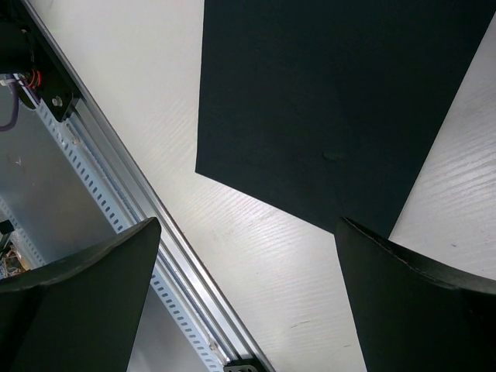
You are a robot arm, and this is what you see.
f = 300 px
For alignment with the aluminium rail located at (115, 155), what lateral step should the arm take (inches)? Left: 6.8 inches.
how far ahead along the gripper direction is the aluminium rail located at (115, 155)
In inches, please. Roughly 8.0 inches.
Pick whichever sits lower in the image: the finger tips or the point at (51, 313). The point at (51, 313).
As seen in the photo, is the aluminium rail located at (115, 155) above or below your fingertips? Above.
